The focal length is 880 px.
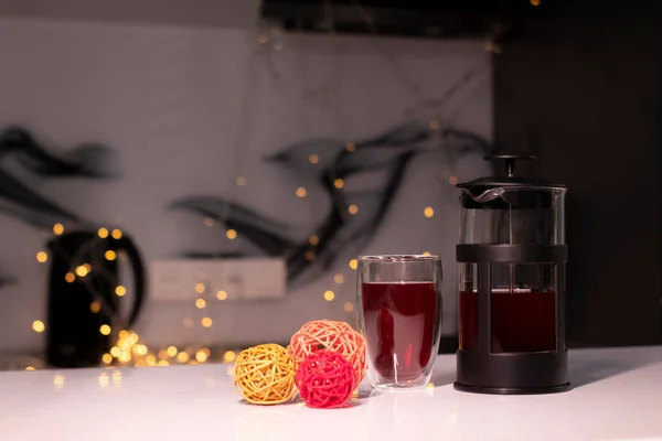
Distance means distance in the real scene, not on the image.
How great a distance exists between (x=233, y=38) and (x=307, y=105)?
8.0 inches

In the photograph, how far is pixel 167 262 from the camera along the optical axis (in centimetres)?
175

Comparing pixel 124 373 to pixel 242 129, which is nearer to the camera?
pixel 124 373

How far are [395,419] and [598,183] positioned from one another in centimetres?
119

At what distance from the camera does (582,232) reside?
192cm

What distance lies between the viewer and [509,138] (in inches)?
76.4

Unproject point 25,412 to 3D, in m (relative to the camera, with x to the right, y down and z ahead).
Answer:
(-0.31, 0.20, 0.90)

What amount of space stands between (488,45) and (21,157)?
3.32 feet

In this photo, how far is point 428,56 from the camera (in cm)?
191

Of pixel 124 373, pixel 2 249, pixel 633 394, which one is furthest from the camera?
pixel 2 249

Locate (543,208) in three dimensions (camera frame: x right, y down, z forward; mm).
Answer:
(247, -13, 1023)

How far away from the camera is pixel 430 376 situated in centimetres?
109

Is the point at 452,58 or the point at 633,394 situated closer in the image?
the point at 633,394

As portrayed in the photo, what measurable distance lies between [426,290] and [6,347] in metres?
1.01

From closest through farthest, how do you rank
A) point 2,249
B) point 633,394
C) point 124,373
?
point 633,394 < point 124,373 < point 2,249

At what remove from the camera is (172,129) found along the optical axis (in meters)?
1.77

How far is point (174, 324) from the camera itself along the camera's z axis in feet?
5.76

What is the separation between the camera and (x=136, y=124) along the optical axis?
1.76m

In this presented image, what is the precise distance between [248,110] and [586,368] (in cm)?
90

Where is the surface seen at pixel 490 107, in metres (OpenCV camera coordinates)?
(0.35, -0.25, 1.95)

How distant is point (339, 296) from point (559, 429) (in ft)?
3.46

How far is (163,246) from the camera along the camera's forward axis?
5.75 ft
